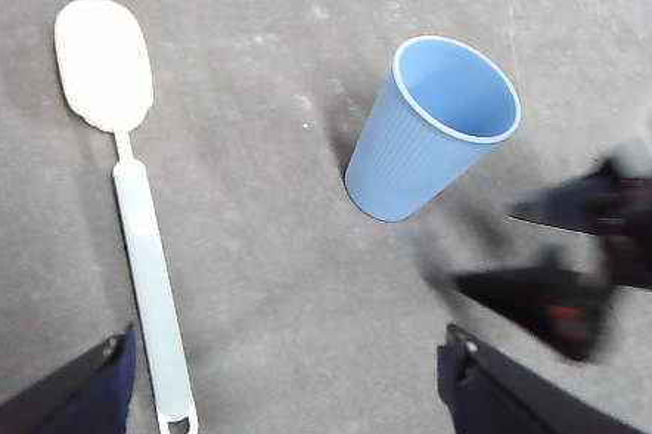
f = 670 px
(1) What is the length of the cup at its widest or tallest, whichever is longer? Round it.
Solution: About 12 cm.
(2) Does the cup measure less than 9 cm from side to side? (Y/N)
Solution: Y.
